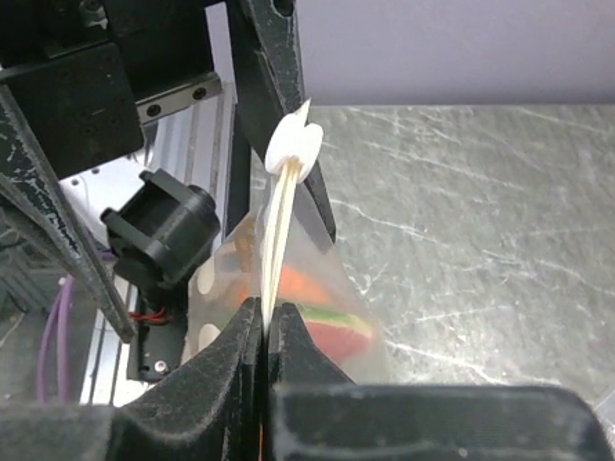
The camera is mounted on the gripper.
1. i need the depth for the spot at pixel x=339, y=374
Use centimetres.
Estimated at 9.2 centimetres.
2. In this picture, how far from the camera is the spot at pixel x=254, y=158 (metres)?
That's 0.643 metres.
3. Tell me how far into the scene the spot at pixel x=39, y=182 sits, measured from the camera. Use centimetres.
Approximately 15.3 centimetres.
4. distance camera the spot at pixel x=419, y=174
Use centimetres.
63.6 centimetres or so.
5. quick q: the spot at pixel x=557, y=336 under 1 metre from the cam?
yes
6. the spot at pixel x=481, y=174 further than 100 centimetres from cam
no
